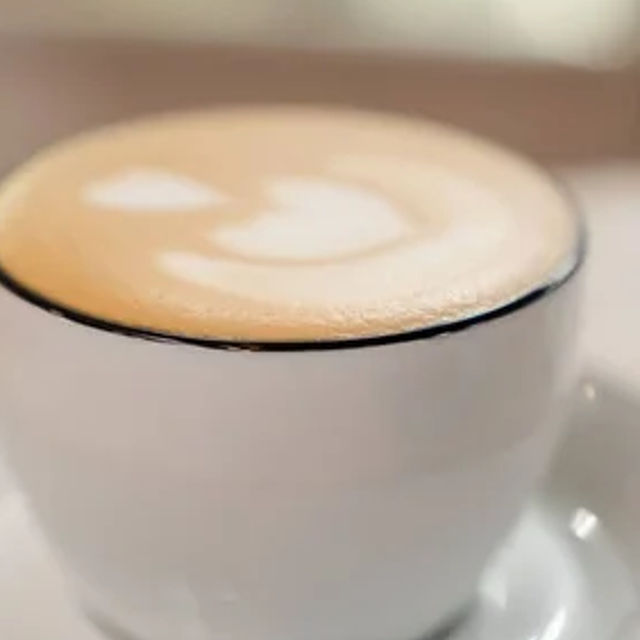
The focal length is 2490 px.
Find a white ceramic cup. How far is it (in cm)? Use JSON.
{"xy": [275, 473], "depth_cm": 37.1}
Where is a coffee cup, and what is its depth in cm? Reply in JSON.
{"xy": [275, 373], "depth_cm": 36.4}
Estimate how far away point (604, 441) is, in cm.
45.2
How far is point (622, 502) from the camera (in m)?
0.44
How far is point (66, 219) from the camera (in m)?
0.41
